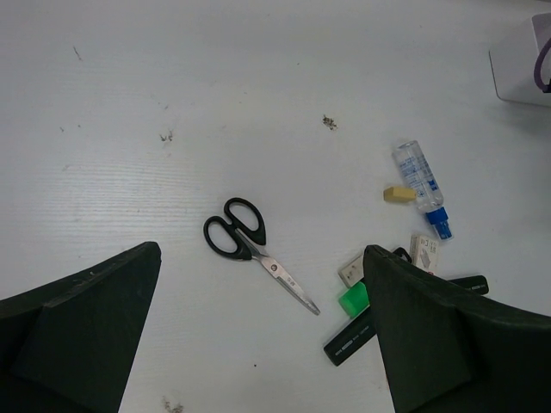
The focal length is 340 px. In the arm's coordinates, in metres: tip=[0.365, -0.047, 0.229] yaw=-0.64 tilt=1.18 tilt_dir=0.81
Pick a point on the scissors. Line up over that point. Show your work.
Scissors: pixel (234, 238)
Where the gripper would land: (210, 282)
Gap right in the image ≈ 0.023 m
Gap up in the image ≈ 0.047 m
Image right, in the arm's axes = (cos(yaw), sin(yaw)) = (cos(-0.64), sin(-0.64)) = (0.802, -0.597)
Image up, in the arm's axes = (-sin(yaw), cos(yaw)) = (0.597, 0.802)
Move = gap right × image right + gap up × image up = 0.023 × (0.802, -0.597) + 0.047 × (0.597, 0.802) = (0.047, 0.024) m
Target = tip + move = (0.365, -0.047) + (0.047, 0.024) = (0.412, -0.023) m
Length of the move = √(0.047² + 0.024²) = 0.053 m
Lined up before moving (within 0.02 m)? 0.053 ≥ 0.02, so no
